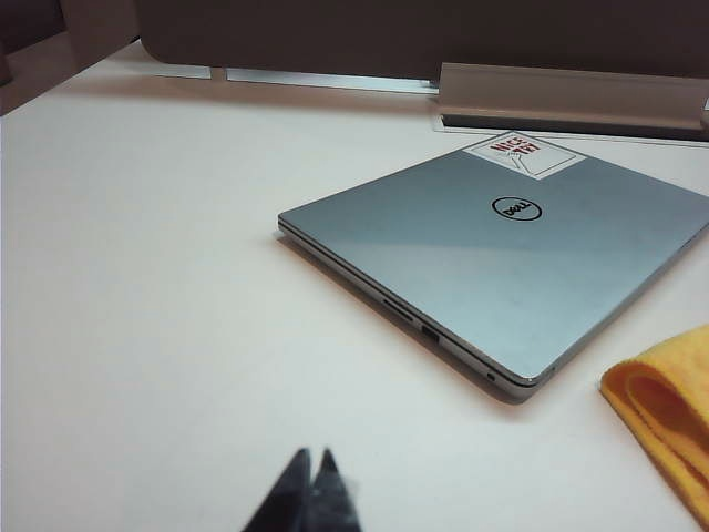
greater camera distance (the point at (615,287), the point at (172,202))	the point at (172,202)
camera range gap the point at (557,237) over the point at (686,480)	14 cm
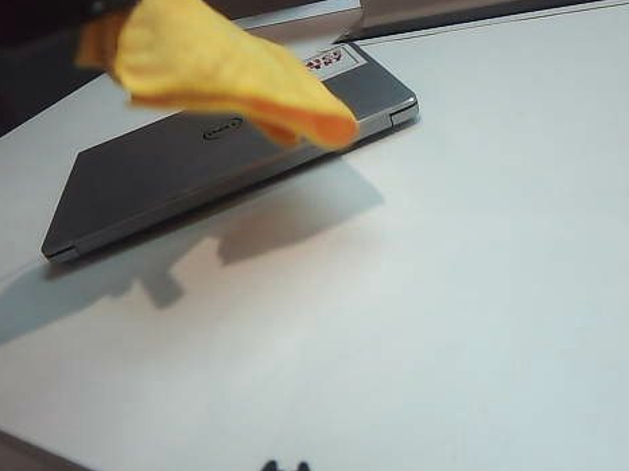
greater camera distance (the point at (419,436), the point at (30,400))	the point at (30,400)
